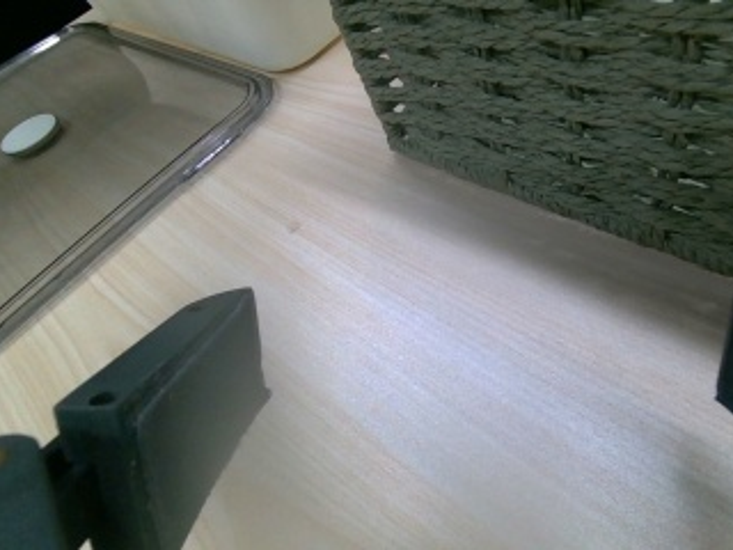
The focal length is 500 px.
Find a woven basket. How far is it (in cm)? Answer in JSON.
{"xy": [672, 127], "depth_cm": 11.7}
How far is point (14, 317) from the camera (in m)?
0.213
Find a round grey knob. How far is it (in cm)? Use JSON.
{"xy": [30, 136], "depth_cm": 30.5}
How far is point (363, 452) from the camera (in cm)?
14.0
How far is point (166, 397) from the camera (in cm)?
6.5
